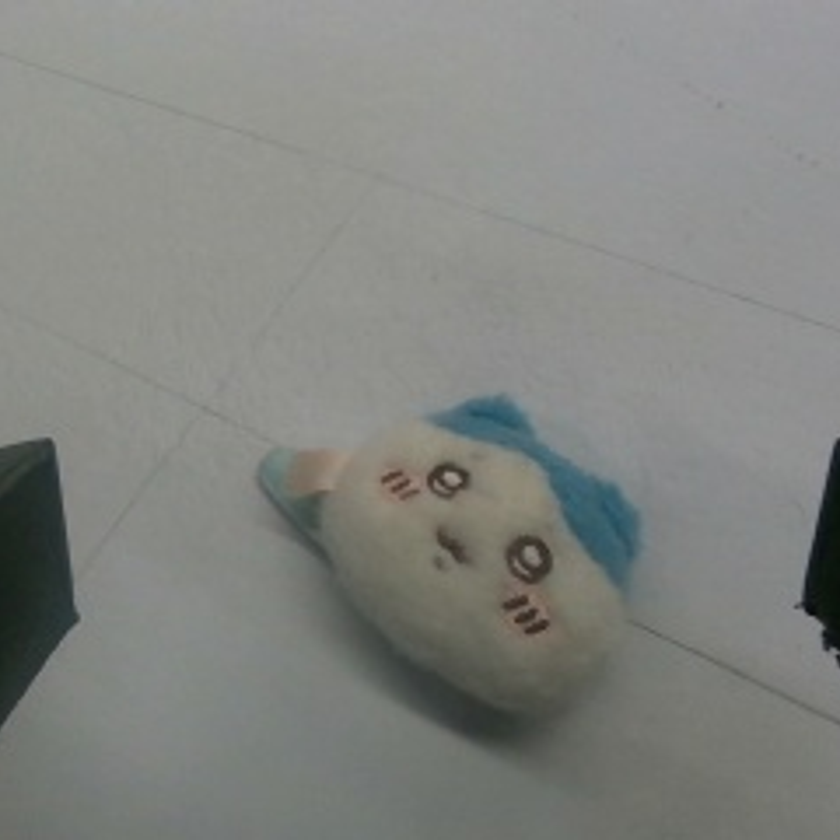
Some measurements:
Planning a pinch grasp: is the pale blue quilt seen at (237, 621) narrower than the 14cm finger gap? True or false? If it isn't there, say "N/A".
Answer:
N/A
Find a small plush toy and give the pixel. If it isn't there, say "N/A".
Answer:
(484, 565)
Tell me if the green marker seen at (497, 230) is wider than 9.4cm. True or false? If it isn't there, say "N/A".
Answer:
N/A
